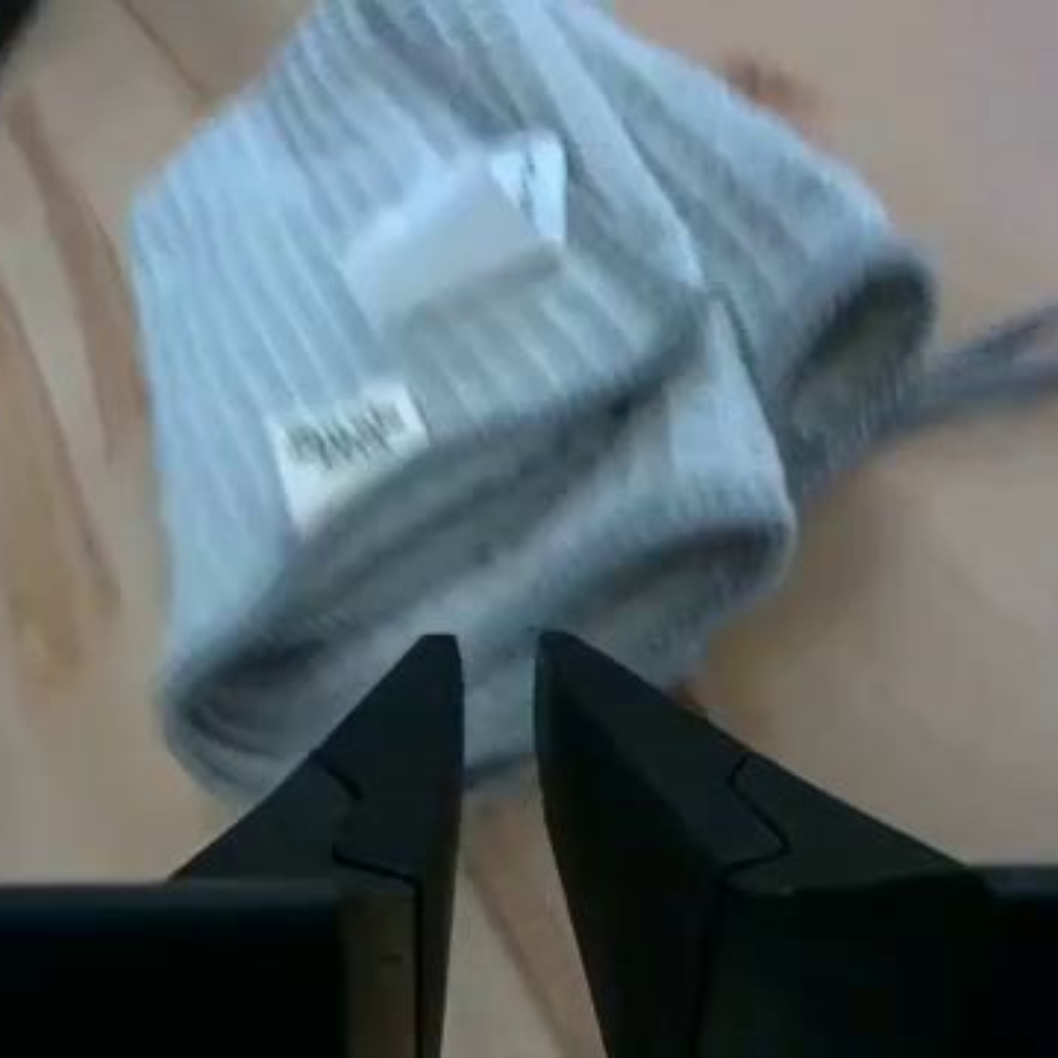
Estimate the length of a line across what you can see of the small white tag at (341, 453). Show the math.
Physical size ≈ 2.4 cm
Opposite edges: (284, 479), (421, 418)
Size in pixels = sqrt((421 - 284)^2 + (479 - 418)^2) = 150 px
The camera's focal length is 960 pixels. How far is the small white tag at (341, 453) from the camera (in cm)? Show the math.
Depth = focal length * physical size / size in pixels = 960 * 2.4 / 150 = 15.4 cm
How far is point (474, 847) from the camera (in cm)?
15.2
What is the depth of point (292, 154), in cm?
20.7
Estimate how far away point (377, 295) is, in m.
0.17
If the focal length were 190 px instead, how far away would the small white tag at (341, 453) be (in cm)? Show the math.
Depth = focal length * physical size / size in pixels = 190 * 2.4 / 150 = 3.0 cm
